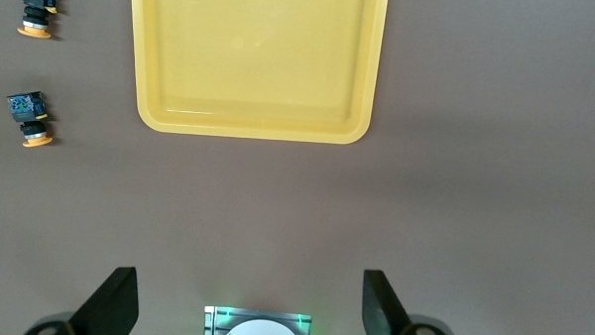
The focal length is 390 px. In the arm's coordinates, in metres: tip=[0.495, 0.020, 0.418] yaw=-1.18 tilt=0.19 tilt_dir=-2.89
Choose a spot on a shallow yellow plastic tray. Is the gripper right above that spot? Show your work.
Shallow yellow plastic tray: at (259, 31)
Going straight down, the gripper lands at: (277, 93)
Error right in the image ≈ -0.024 m
Error up in the image ≈ 0.089 m
Image right, in the arm's axes = (cos(yaw), sin(yaw)) = (cos(-1.18), sin(-1.18)) = (0.381, -0.925)
Image up, in the arm's axes = (-sin(yaw), cos(yaw)) = (0.925, 0.381)
Move = error right × image right + error up × image up = -0.024 × (0.381, -0.925) + 0.089 × (0.925, 0.381) = (0.073, 0.056) m
Goal = tip + move = (0.495, 0.020) + (0.073, 0.056) = (0.568, 0.076) m
Length of the move = √(0.073² + 0.056²) = 0.092 m
Lined up (within 0.02 m)? 0.092 ≥ 0.02, so no
